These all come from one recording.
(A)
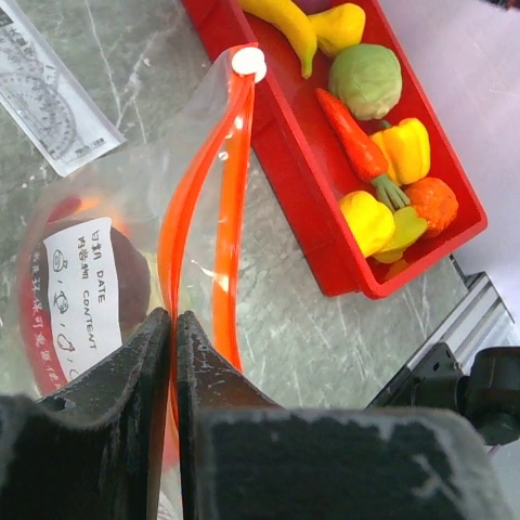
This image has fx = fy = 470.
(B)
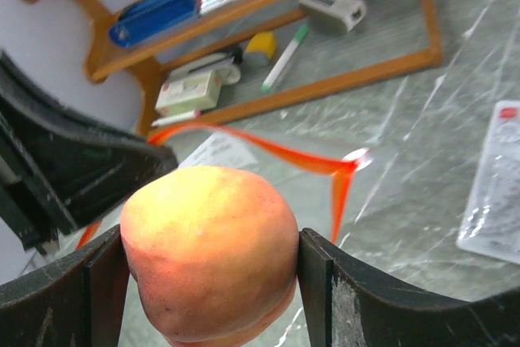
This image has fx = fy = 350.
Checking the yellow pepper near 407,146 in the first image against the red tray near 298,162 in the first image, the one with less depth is the red tray.
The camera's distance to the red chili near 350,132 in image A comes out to 23.7 inches.
